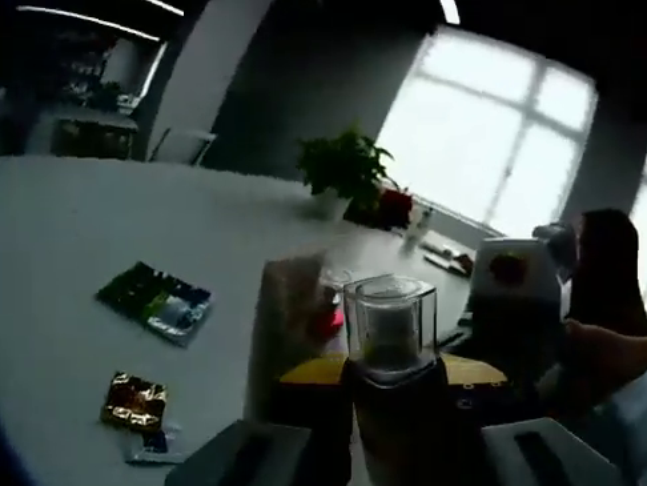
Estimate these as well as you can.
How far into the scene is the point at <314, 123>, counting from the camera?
101.9 in
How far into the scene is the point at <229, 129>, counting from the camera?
117.2 in
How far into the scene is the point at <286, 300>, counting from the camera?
6.3 in
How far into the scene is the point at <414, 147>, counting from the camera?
89.3 in
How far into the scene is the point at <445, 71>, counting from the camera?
81.6 in
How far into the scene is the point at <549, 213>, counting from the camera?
70.5 in
